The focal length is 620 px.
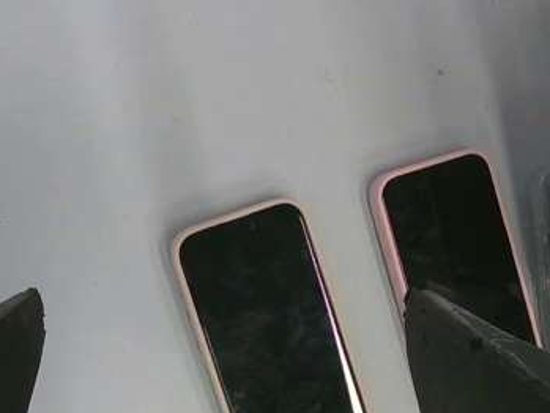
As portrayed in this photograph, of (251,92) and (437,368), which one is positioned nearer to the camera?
(437,368)

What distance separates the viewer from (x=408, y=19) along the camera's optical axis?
14.13 inches

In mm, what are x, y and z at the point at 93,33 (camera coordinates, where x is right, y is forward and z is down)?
(-91, 305, -86)

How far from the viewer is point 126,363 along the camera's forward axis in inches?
11.89

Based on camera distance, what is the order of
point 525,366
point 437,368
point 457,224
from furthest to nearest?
point 457,224
point 437,368
point 525,366

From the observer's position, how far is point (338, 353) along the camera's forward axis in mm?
324

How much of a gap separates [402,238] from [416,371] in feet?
0.663

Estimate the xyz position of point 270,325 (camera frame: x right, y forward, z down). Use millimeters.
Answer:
(-3, 314, 61)

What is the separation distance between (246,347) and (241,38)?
0.529ft

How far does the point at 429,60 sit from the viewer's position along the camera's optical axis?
361 millimetres

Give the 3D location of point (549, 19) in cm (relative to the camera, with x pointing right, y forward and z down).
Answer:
(16.5, 38.7, -11.2)

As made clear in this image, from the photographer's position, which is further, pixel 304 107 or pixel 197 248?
pixel 304 107

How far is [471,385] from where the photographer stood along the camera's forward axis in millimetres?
110

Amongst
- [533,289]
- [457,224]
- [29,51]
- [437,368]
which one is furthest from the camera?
[533,289]

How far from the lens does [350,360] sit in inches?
13.00

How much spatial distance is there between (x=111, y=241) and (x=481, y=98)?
227mm

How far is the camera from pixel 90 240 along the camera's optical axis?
0.983 ft

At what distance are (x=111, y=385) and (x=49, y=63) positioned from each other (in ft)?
0.533

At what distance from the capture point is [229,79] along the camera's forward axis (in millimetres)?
325

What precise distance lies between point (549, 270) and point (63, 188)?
0.281 meters

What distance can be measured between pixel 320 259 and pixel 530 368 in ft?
0.763

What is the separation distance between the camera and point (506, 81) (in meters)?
0.376

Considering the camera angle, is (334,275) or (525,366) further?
(334,275)
